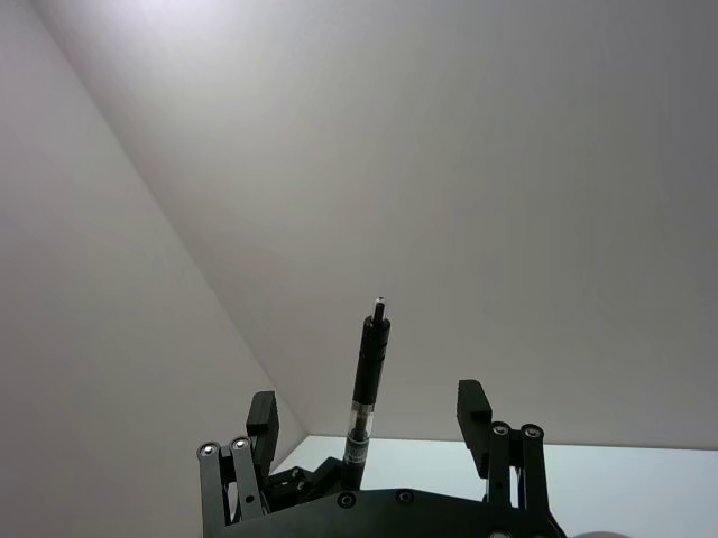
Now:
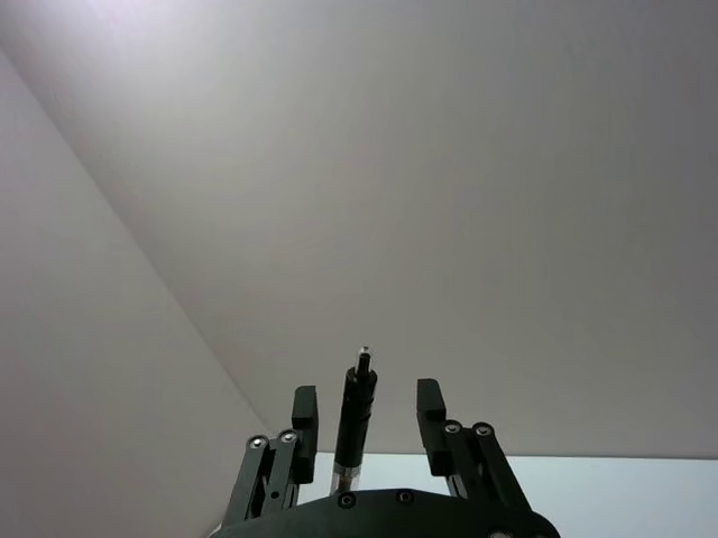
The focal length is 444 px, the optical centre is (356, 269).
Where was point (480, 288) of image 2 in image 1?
[499, 276]
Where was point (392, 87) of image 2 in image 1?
[418, 83]
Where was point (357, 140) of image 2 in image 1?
[384, 133]
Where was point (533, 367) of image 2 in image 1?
[549, 353]
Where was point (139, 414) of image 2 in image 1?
[174, 389]
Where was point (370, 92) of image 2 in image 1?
[398, 87]
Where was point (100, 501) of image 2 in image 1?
[138, 466]
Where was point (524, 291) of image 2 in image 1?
[541, 279]
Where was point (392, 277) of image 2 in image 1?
[414, 264]
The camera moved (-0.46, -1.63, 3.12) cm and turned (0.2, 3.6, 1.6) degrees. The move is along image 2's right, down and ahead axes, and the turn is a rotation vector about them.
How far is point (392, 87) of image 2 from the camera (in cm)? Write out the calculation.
Match in image 1: (418, 83)
Lens distortion: small
Corrected for the turn = (418, 83) rotated by (-0.2, -3.6, -1.6) degrees = (385, 85)
Shift in x = 385 - 392 = -7 px, too small to triangulate
Depth by eye: about 43.2 cm
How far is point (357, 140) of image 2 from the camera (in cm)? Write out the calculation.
Match in image 1: (384, 133)
Lens distortion: small
Corrected for the turn = (384, 133) rotated by (-0.2, -3.6, -1.6) degrees = (352, 135)
Shift in x = 352 - 357 = -5 px, too small to triangulate
Depth by eye: about 48.5 cm
